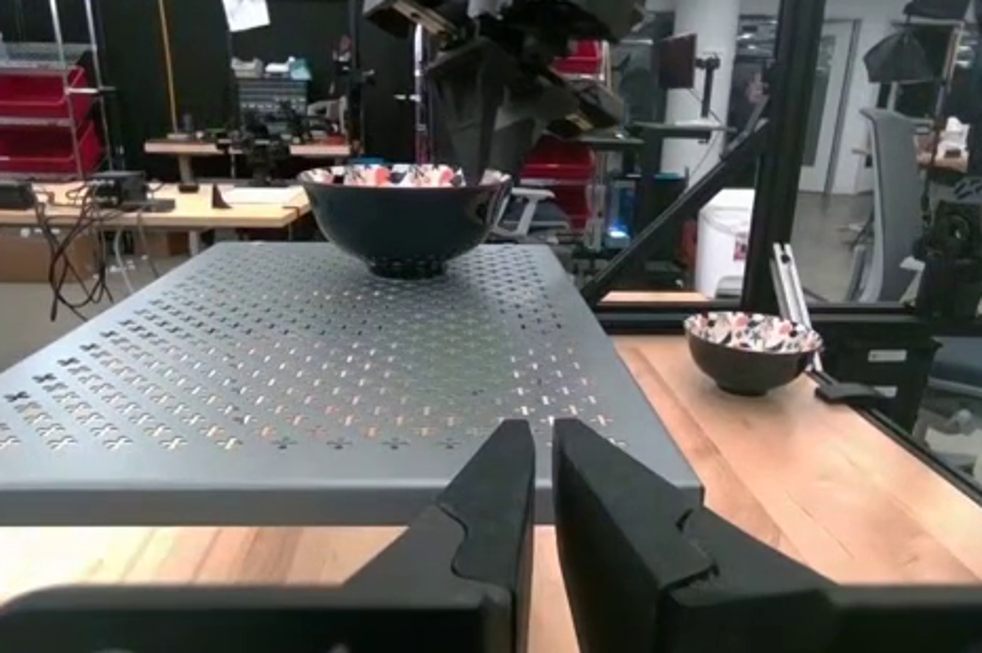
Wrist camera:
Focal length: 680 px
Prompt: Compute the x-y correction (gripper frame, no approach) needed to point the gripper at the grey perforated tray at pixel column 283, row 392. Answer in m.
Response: 0.08 metres to the left and 0.04 metres down

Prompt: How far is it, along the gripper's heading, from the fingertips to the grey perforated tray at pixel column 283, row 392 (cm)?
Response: 12 centimetres

